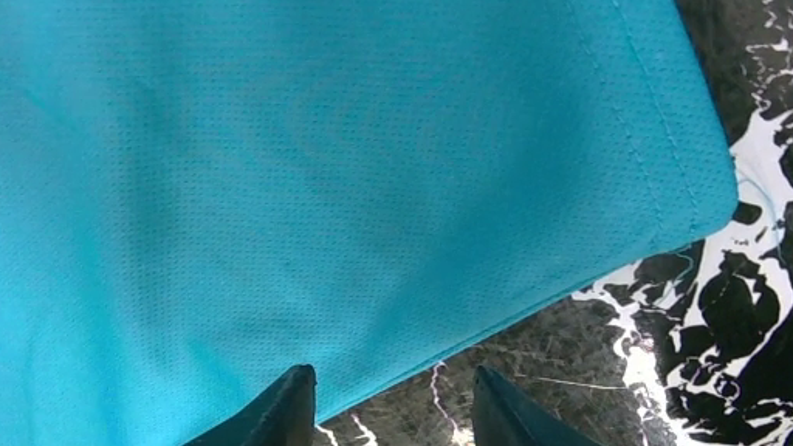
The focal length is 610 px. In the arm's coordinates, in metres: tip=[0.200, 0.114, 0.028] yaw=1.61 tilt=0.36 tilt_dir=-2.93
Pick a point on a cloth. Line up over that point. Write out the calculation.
Cloth: pixel (208, 158)
Going straight down, the gripper lands at: (395, 346)
Offset right in the image ≈ -0.044 m
Offset up in the image ≈ 0.050 m
Image right, in the arm's axes = (cos(yaw), sin(yaw)) = (cos(1.61), sin(1.61)) = (-0.039, 0.999)
Image up, in the arm's axes = (-sin(yaw), cos(yaw)) = (-0.999, -0.039)
Move = offset right × image right + offset up × image up = -0.044 × (-0.039, 0.999) + 0.050 × (-0.999, -0.039) = (-0.048, -0.046) m
New position = tip + move = (0.200, 0.114) + (-0.048, -0.046) = (0.152, 0.068) m
Length of the move = √((-0.048)² + (-0.046)²) = 0.066 m
Lined up before moving (within 0.02 m)? 0.066 ≥ 0.02, so no
